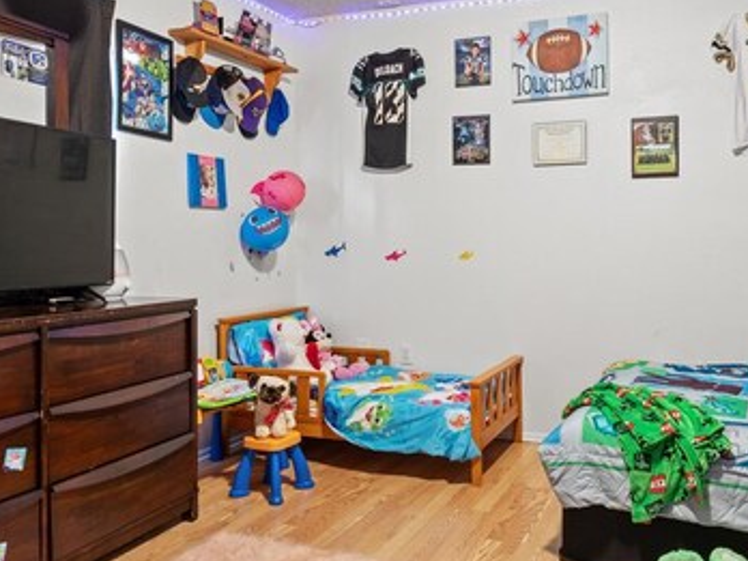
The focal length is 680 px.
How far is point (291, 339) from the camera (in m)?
3.912
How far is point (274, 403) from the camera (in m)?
3.271
